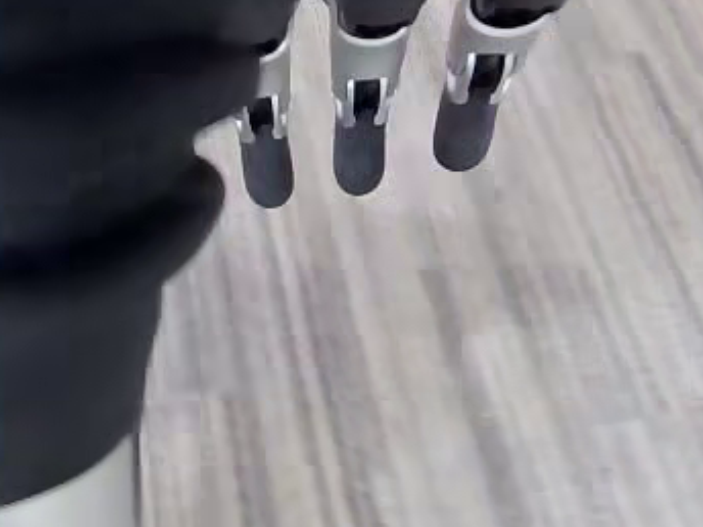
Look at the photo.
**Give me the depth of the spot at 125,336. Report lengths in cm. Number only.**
8.7

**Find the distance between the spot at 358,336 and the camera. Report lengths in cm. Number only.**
60.5

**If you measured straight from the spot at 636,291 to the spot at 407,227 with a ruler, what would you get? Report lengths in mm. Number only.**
219

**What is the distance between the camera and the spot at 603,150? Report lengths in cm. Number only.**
73.1

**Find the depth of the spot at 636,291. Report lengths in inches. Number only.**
26.4

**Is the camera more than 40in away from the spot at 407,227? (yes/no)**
No.

